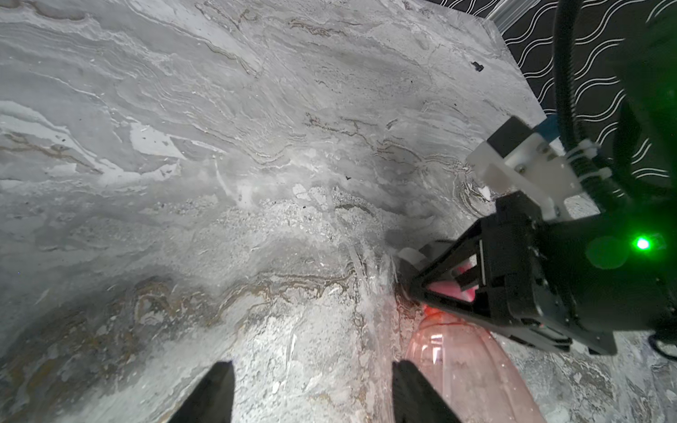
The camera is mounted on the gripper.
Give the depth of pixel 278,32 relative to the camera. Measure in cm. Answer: 29.2
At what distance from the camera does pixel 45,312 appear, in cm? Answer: 13.8
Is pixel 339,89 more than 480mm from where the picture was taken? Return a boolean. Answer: false
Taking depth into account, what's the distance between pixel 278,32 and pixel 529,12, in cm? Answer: 58.5
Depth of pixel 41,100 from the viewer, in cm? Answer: 16.6
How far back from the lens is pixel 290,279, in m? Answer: 0.212
